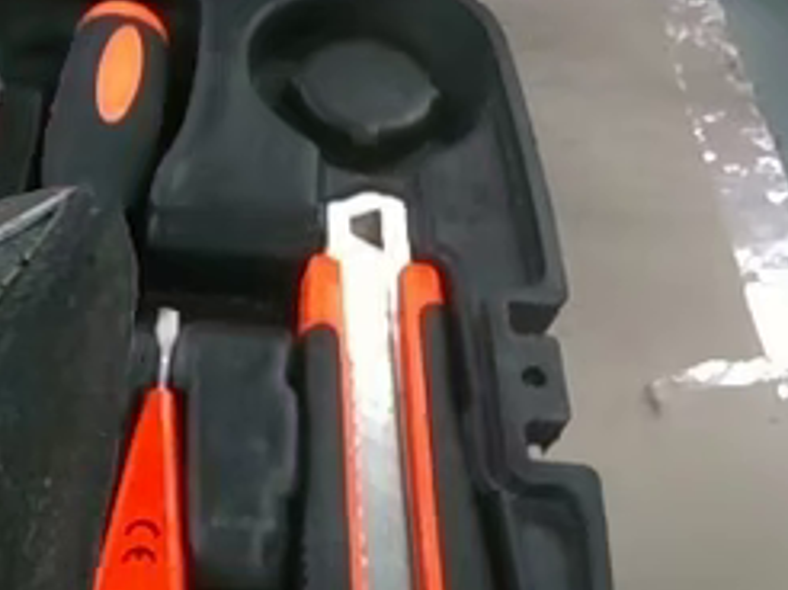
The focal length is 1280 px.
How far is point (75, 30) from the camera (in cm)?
28.9
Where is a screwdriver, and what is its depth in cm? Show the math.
Location: (100, 133)
Opposite edges: (60, 88), (162, 114)
Size in pixels = sqrt((162 - 60)^2 + (114 - 88)^2) = 105 px
True size: about 2.3 cm
Depth = focal length * true size / size in pixels = 1280 * 2.3 / 105 = 28.0 cm
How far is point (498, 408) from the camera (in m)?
0.235
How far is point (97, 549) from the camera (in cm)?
9.0
